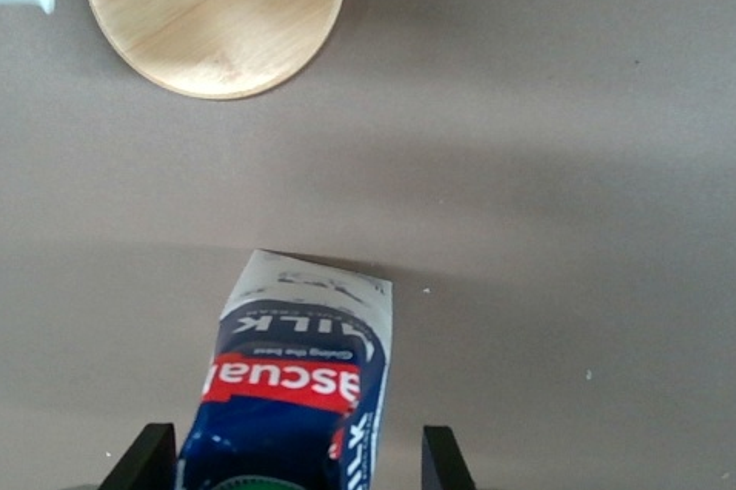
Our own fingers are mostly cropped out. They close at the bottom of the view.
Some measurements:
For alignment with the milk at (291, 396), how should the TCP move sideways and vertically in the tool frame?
Move 0cm to the left and 3cm up to align with the milk at (291, 396).
